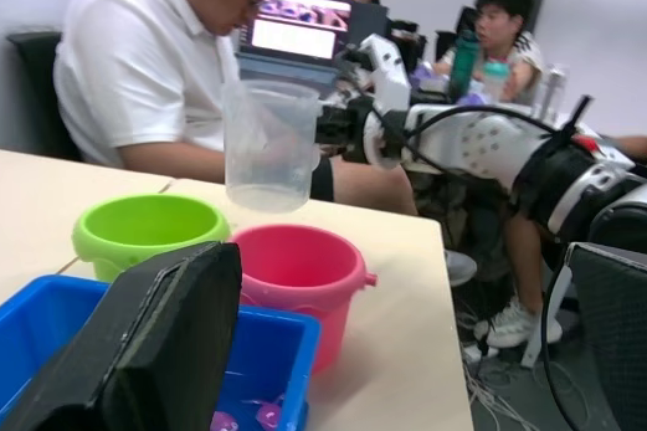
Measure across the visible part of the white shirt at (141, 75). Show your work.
True size ≈ 32.2 cm
Edge pixels: (55, 75), (237, 75)
Size in pixels = 237 - 55 = 182 px
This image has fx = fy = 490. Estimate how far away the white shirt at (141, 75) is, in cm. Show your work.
Distance = focal length × true size / size in pixels = 490 × 32.2 / 182 = 86.7 cm
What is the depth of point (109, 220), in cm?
39.8
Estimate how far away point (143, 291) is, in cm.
6.8
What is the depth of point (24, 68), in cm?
84.1
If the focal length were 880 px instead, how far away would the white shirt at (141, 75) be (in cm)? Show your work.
Distance = focal length × true size / size in pixels = 880 × 32.2 / 182 = 155.7 cm
